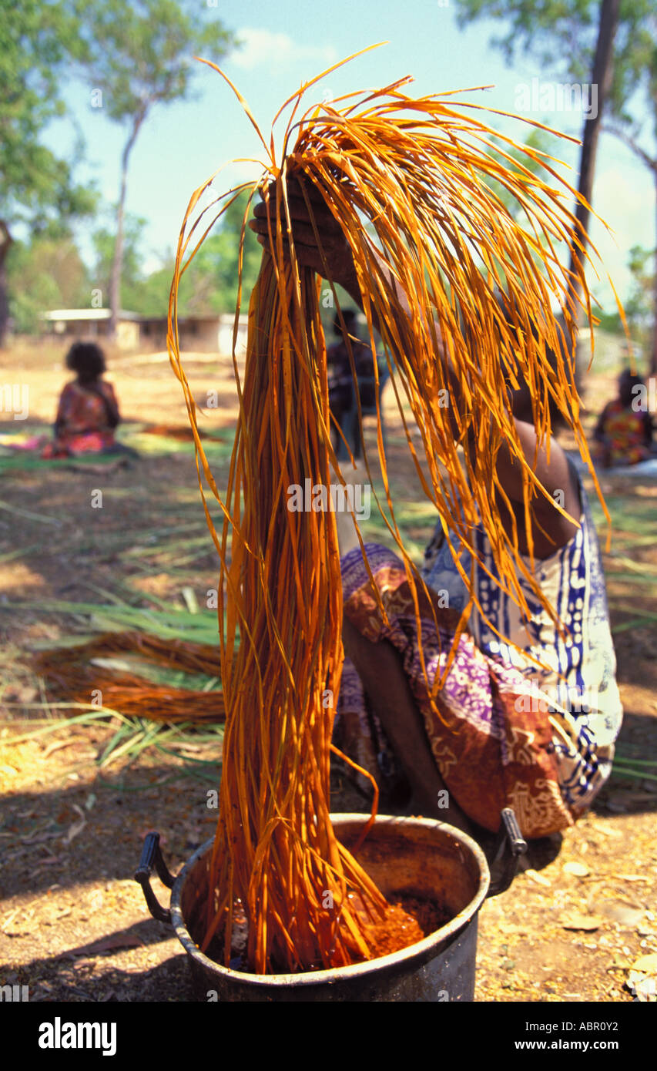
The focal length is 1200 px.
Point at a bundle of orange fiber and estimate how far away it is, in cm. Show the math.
Position in the image: (285, 444)
Edges: (253, 964), (439, 96)
Span in the image = sqrt((439 - 253)^2 + (964 - 96)^2) = 888 px
True span ≈ 93.7 cm
Depth = focal length * true span / span in the image = 1200 * 93.7 / 888 = 126.6 cm
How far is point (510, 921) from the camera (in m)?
1.632
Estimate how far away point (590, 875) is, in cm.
172.9
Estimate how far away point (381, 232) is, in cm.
122.0
